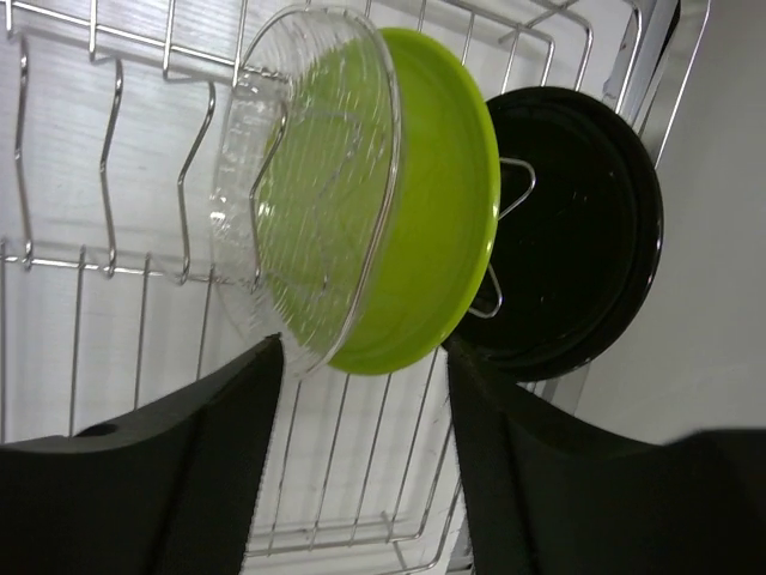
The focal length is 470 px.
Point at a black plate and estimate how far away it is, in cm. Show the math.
Location: (576, 256)
Opposite edges: (545, 377), (585, 96)
Span in pixels = √((585 − 545)² + (377 − 96)²) = 284 px
True span ≈ 12.9 cm
Distance from the camera = focal length × true span / span in pixels = 470 × 12.9 / 284 = 21.3 cm
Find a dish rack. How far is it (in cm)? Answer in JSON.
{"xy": [113, 101], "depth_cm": 23.0}
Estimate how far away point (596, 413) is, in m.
0.418
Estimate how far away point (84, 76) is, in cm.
22.3
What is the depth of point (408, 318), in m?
0.188
